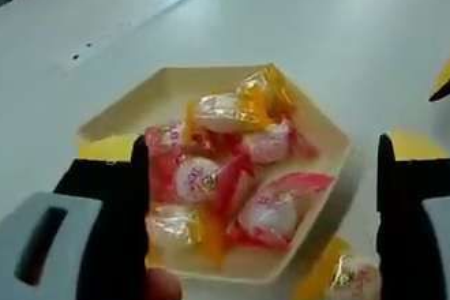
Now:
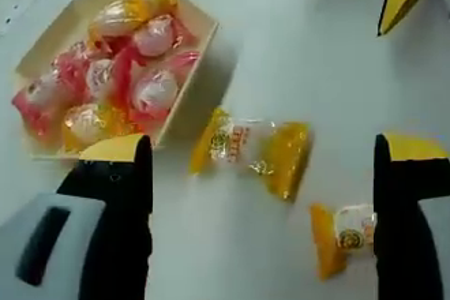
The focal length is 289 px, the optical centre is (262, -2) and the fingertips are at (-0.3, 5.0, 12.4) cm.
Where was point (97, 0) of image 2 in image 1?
[195, 76]
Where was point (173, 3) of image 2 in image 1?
[292, 103]
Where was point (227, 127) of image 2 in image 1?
[349, 263]
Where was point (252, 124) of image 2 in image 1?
[376, 261]
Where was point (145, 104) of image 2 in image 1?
[260, 231]
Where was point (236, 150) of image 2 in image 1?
[359, 290]
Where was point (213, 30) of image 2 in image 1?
[347, 153]
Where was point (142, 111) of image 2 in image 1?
[253, 236]
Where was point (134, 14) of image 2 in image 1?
[250, 114]
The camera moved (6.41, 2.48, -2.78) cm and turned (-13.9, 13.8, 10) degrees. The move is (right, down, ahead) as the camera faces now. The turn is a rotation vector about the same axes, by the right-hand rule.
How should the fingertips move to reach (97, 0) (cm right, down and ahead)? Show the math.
In image 1: (195, 76)
Lens distortion: too large to triangulate
Depth: about 28.3 cm
Right of the camera: about -18.4 cm
Down from the camera: about 0.3 cm
From the fingertips = (right, down, depth) - fingertips = (-18.4, 0.3, 28.3) - (-0.3, 5.0, 12.4) = (-18.1, -4.7, 15.9) cm
Between the fingers? no
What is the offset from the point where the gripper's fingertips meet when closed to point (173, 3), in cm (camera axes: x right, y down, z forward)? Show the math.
In image 1: (292, 103)
Lens distortion: too large to triangulate
Depth: about 26.5 cm
Right of the camera: about -8.5 cm
Down from the camera: about 0.5 cm
From the fingertips = (right, down, depth) - fingertips = (-8.5, 0.5, 26.5) - (-0.3, 5.0, 12.4) = (-8.2, -4.5, 14.1) cm
Between the fingers? no
